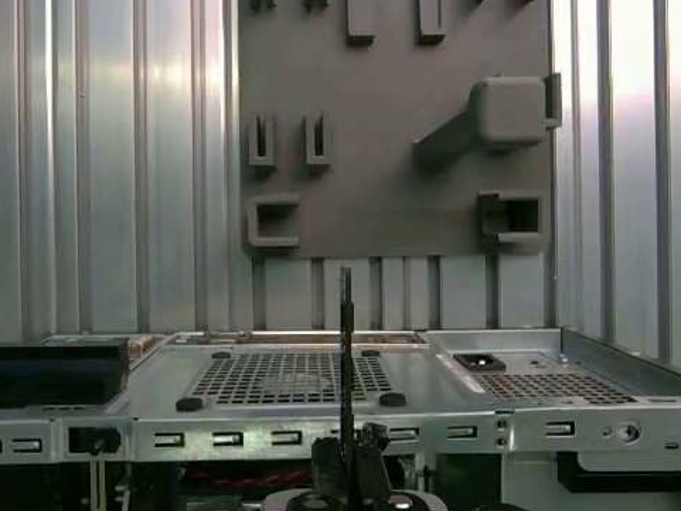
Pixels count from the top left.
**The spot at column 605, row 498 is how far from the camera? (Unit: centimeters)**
About 23.6 centimeters.

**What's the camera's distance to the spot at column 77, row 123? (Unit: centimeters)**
It's roughly 36.3 centimeters from the lens.

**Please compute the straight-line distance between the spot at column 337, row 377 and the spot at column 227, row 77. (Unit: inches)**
The distance is about 8.5 inches.

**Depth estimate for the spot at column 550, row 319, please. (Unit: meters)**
0.390 meters.

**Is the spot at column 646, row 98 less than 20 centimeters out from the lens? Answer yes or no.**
no

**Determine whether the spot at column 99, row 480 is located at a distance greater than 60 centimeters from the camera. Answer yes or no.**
no

